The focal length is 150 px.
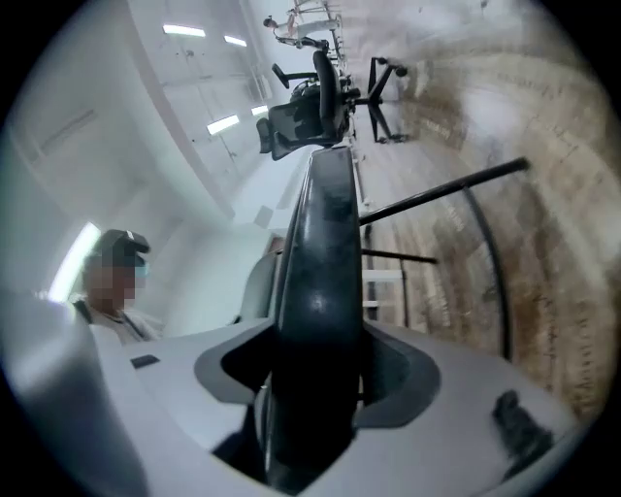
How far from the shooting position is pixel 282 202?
8.811ft

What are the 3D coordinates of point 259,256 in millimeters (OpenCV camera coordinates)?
(-708, 112, 1886)

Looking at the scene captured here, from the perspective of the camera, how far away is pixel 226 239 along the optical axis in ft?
7.274

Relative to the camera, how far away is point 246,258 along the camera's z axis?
1.898 meters

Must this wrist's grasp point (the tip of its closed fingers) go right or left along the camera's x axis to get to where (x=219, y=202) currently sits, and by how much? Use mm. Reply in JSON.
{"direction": "left", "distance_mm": 1392}

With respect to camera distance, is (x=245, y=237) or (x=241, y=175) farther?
(x=241, y=175)

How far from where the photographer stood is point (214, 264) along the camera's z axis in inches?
75.92

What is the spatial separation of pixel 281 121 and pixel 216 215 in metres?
1.774

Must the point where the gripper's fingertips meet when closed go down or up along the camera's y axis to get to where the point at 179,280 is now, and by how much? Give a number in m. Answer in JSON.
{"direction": "down", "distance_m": 0.462}

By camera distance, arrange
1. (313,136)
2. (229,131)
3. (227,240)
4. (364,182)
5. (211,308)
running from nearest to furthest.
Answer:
(313,136), (211,308), (227,240), (364,182), (229,131)

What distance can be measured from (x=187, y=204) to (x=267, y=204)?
54.53 inches

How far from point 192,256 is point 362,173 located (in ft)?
11.726

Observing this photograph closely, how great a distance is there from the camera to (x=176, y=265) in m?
2.060

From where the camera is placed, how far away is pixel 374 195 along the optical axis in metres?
1.793

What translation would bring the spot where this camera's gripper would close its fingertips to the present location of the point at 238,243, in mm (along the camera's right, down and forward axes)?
(-1139, -134, 2007)

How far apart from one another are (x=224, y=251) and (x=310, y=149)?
14.365 ft

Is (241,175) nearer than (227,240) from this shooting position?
No

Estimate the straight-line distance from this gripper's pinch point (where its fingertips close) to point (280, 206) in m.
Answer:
2.713

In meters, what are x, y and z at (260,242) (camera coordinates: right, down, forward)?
(-0.750, -0.090, 2.041)

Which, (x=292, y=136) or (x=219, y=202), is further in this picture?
(x=219, y=202)

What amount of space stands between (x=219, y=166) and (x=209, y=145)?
54.2 cm

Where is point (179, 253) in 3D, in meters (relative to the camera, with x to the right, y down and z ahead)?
(-2.431, 0.099, 2.143)

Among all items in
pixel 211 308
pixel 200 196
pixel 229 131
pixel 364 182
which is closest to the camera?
pixel 211 308

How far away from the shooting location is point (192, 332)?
1348mm

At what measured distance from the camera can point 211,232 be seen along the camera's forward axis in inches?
95.18

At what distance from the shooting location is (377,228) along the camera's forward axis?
149.4cm

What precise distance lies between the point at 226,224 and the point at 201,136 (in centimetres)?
204.5
